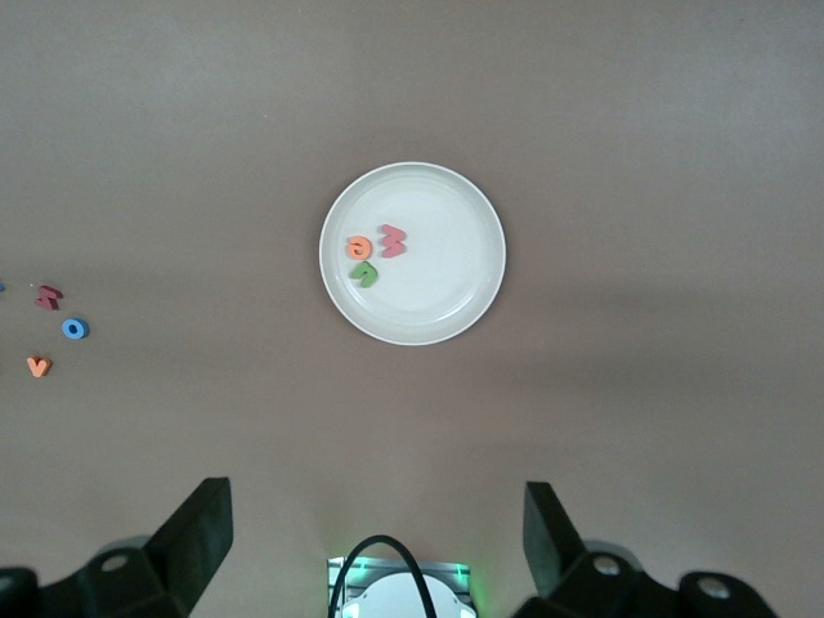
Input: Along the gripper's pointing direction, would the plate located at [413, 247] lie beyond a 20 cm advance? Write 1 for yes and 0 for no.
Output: 1
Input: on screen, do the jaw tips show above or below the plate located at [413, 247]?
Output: below
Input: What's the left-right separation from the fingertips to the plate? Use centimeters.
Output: 1.3 to the right
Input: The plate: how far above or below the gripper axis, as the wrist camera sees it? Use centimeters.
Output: 8.4 up
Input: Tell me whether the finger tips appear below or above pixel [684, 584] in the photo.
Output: above
